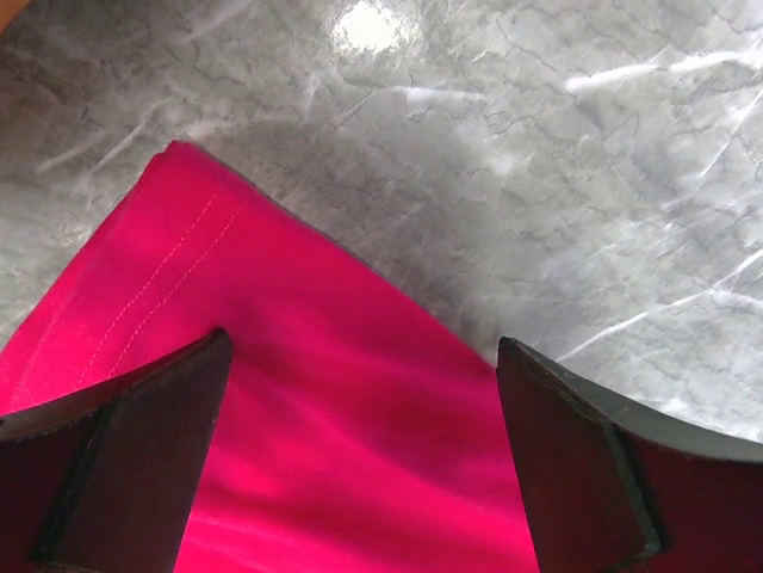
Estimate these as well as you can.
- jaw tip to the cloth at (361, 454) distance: 4 centimeters
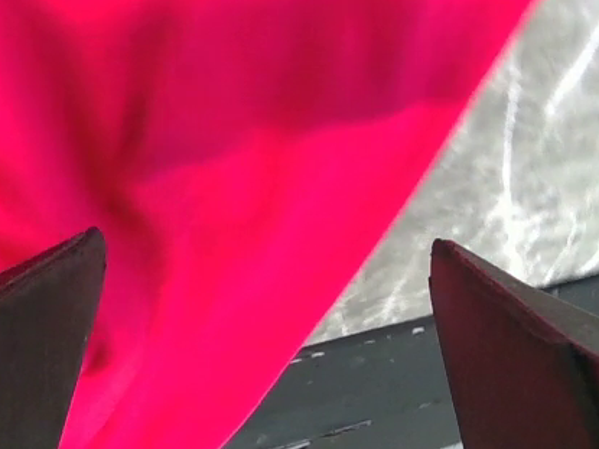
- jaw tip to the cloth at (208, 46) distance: 7 centimeters
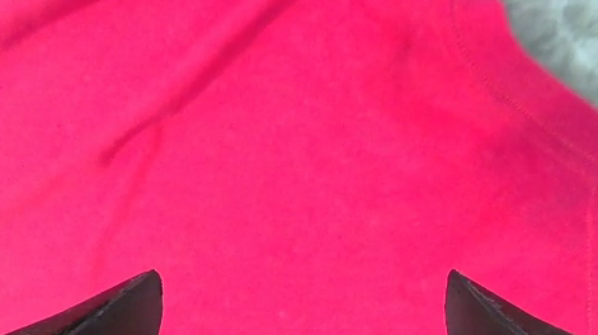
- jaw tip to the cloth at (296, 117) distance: 14 centimeters
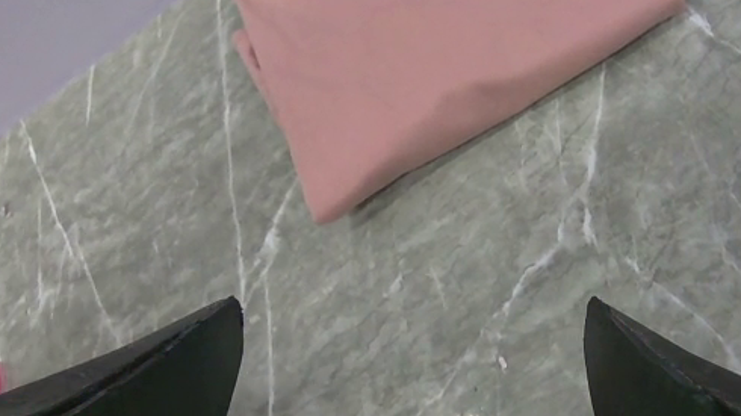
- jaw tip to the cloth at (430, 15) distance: 29 centimeters
